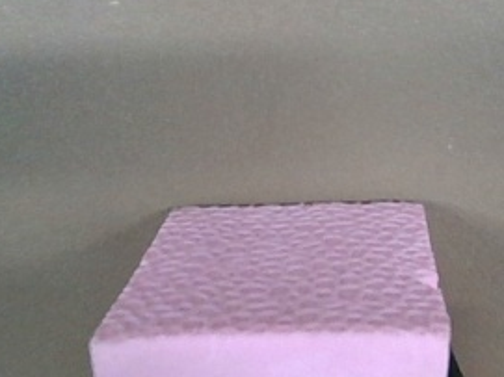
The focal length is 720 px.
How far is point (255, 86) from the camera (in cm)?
17.1
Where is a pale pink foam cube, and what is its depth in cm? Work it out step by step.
Position in the image: (278, 312)
Edge pixels: (116, 302), (448, 317)
Apparent size = √((448 - 116)² + (317 - 302)²) = 332 px
Real size ≈ 5.6 cm
Depth = focal length × real size / apparent size = 720 × 5.6 / 332 = 12.1 cm
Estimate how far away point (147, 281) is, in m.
0.130
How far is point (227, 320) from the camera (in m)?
0.115
